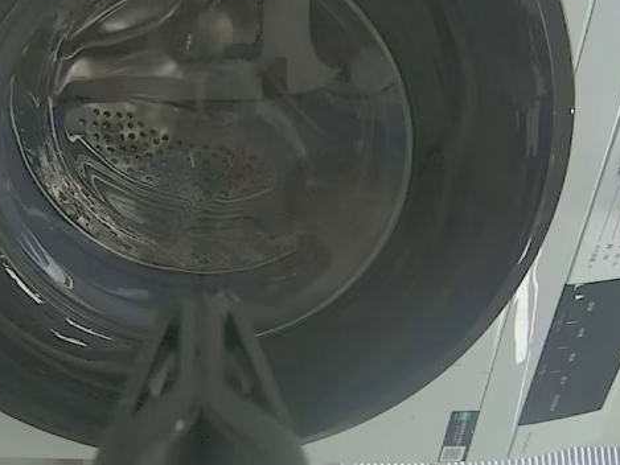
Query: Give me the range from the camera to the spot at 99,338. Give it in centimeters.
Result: 50.3
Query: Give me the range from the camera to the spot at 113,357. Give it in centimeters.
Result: 50.2
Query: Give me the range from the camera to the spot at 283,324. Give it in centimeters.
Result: 51.3
